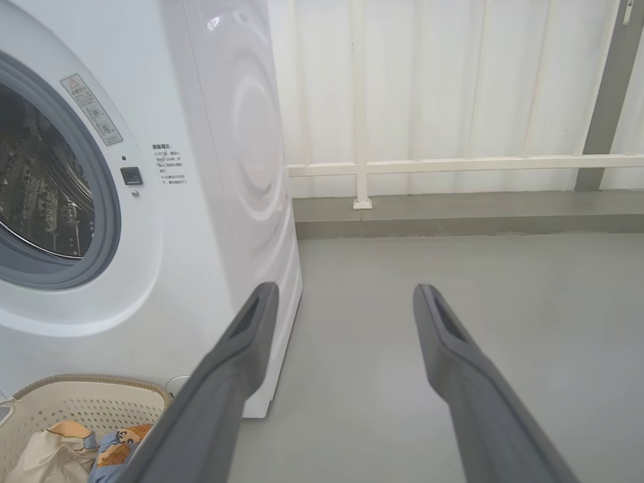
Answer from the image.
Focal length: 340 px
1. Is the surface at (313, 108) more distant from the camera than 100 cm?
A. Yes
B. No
A
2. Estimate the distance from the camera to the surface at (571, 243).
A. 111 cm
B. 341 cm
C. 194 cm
A
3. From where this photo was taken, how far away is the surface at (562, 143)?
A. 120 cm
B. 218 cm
A
